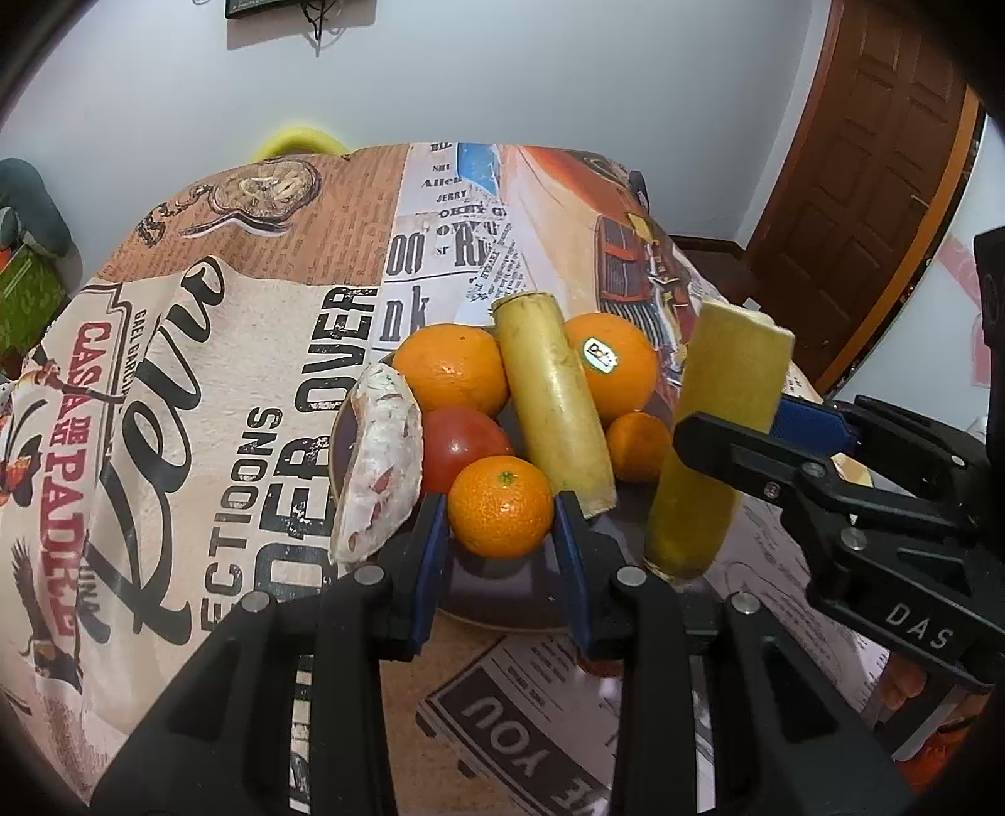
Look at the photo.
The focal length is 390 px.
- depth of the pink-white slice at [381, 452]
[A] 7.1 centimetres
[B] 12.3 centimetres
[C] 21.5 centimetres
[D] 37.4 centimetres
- [B]
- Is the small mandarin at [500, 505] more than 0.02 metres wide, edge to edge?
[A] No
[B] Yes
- [B]
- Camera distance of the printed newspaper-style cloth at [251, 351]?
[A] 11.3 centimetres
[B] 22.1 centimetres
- [B]
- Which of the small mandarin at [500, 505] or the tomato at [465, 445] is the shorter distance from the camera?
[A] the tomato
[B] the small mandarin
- [B]
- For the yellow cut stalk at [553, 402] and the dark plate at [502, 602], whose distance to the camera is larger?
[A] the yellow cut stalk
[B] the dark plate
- [A]
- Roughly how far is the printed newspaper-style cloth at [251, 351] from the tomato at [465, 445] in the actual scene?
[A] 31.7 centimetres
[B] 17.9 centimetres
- [B]
